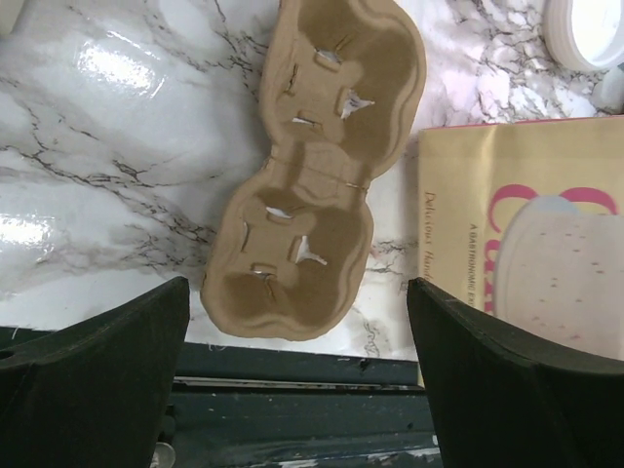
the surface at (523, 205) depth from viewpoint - 24.0 cm
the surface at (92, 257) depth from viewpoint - 21.9 cm
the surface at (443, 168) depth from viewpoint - 26.8 cm
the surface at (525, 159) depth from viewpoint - 23.5 cm
